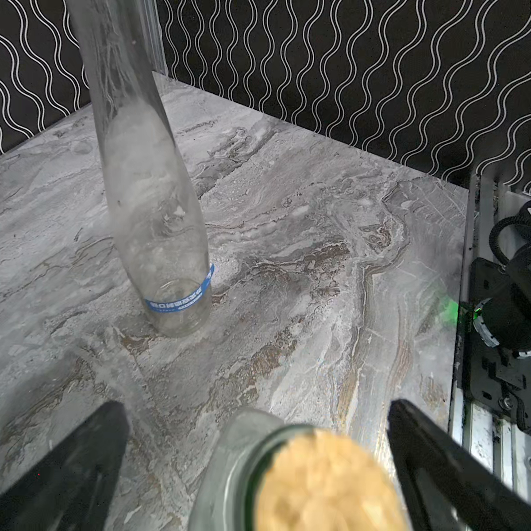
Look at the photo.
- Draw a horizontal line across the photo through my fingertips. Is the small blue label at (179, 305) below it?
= no
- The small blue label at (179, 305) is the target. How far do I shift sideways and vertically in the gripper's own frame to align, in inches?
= 3.0 left and 3.1 down
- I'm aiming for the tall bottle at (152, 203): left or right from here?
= left
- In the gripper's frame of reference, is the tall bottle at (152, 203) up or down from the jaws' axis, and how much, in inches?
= 0.9 up
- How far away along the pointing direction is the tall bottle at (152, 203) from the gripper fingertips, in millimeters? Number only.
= 131
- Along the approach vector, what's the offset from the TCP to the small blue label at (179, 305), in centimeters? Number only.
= 16.3
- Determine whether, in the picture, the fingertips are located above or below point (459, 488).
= above
